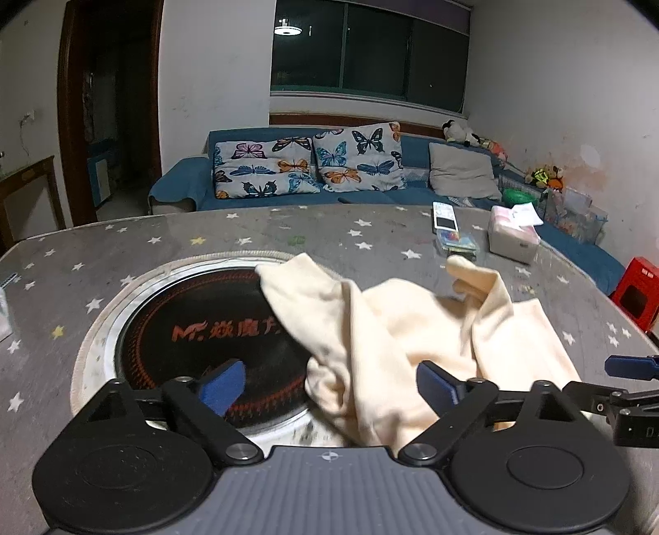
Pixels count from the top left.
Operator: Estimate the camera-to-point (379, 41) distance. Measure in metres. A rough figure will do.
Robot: 2.2 meters
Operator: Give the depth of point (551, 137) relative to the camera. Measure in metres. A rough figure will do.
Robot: 1.7 meters
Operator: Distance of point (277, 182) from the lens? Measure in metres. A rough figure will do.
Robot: 1.7 meters
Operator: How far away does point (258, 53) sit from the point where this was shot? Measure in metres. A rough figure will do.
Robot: 1.5 meters
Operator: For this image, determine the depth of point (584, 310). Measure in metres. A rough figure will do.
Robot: 0.3 meters
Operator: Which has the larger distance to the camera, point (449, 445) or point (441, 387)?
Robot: point (441, 387)
